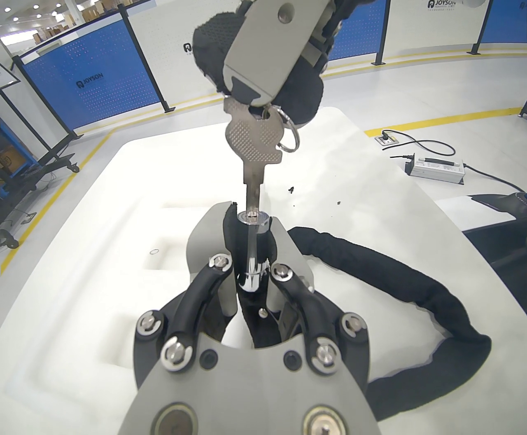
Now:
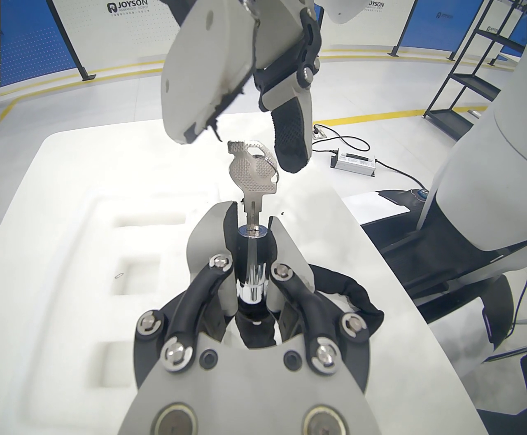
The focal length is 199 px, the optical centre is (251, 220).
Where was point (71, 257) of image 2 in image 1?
[119, 234]
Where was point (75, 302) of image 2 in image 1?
[111, 274]
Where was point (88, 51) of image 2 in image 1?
[169, 87]
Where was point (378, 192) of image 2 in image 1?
[472, 196]
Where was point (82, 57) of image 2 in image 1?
[164, 93]
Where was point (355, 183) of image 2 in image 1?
[438, 192]
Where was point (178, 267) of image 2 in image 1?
hidden
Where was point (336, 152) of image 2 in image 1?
[411, 157]
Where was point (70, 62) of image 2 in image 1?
[155, 98]
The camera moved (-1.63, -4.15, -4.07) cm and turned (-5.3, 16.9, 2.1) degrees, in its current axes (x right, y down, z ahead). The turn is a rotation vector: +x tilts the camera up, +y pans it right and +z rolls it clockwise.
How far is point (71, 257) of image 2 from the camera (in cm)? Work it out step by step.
Same point in image 1: (119, 234)
Lens distortion: too large to triangulate
Depth by eye ≈ 23.7 cm
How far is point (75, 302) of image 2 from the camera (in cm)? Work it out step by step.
Same point in image 1: (111, 274)
Lens distortion: too large to triangulate
Depth by eye ≈ 20.7 cm
